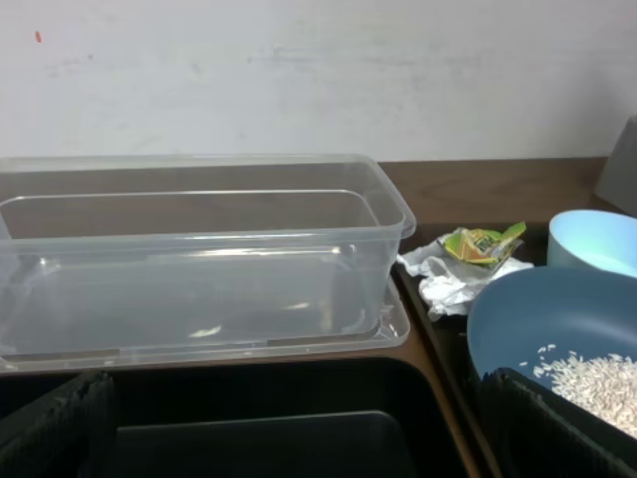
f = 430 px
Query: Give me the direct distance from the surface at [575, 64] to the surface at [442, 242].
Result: 431mm.
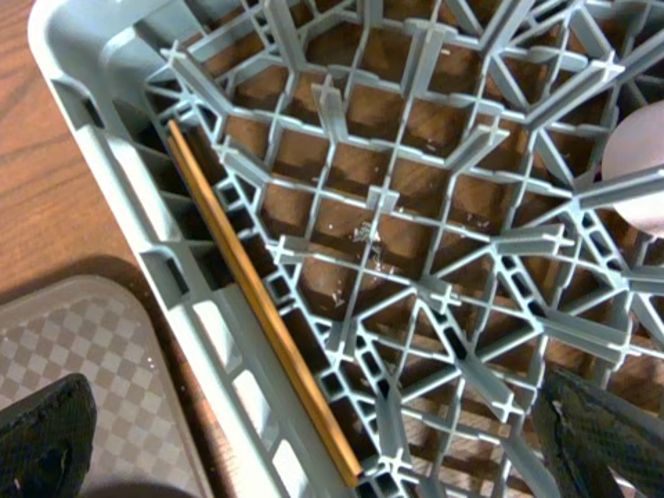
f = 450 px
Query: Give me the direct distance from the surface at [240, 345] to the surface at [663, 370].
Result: 247mm.
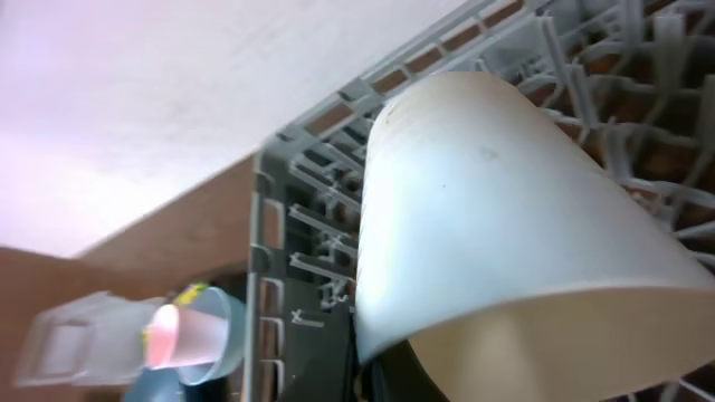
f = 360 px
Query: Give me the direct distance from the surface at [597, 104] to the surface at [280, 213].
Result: 329mm.
